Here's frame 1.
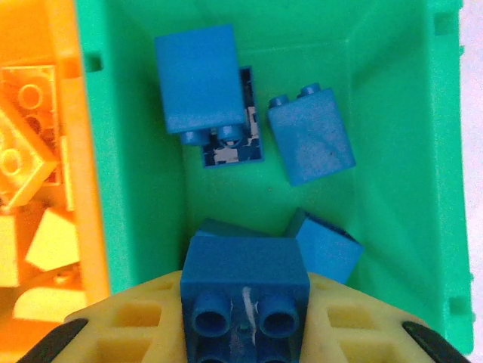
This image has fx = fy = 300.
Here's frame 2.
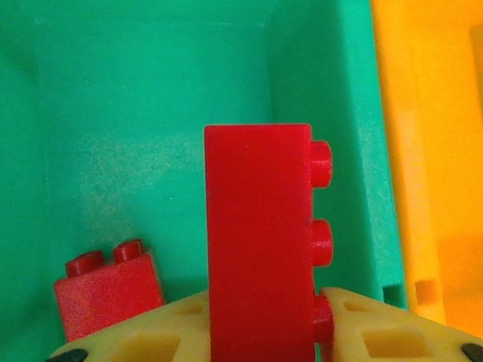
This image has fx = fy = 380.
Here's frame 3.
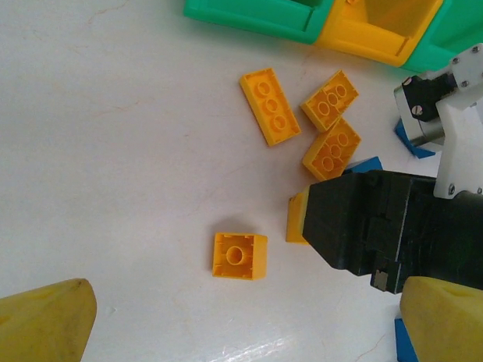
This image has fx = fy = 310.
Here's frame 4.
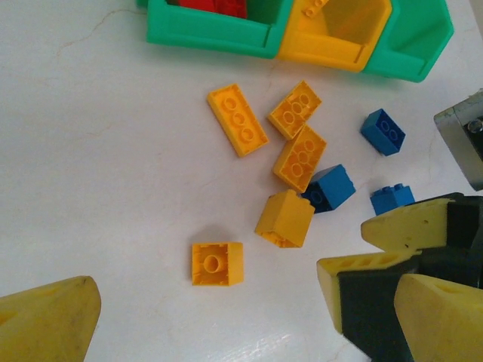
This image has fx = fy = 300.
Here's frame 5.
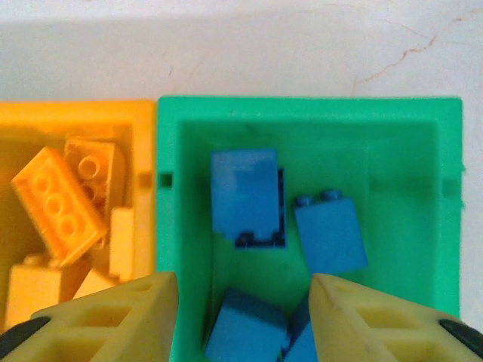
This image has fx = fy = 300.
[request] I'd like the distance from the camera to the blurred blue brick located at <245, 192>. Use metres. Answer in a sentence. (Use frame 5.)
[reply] In camera coordinates, the blurred blue brick located at <245, 192> has a depth of 0.139 m.
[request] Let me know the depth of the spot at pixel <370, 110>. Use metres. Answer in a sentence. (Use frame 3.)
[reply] The picture puts the spot at pixel <370, 110> at a depth of 0.336 m.
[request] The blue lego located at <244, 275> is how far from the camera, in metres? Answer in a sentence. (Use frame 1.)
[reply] From the lens, the blue lego located at <244, 275> is about 0.072 m away.
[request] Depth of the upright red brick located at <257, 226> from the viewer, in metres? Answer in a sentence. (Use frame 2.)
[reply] The z-distance from the camera to the upright red brick located at <257, 226> is 0.067 m.
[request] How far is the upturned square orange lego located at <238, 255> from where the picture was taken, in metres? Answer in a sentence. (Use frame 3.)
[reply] Along the camera's viewing axis, the upturned square orange lego located at <238, 255> is 0.219 m out.
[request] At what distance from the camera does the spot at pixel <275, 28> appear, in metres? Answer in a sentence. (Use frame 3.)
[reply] The spot at pixel <275, 28> appears at a camera distance of 0.252 m.
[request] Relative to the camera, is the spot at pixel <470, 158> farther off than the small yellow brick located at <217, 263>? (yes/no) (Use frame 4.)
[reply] No
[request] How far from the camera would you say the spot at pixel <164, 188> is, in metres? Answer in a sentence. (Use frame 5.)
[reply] Looking through the camera, the spot at pixel <164, 188> is about 0.122 m away.
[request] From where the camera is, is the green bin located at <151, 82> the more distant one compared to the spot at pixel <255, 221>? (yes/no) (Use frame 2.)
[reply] Yes
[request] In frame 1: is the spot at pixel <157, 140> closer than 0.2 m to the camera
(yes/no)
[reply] Yes
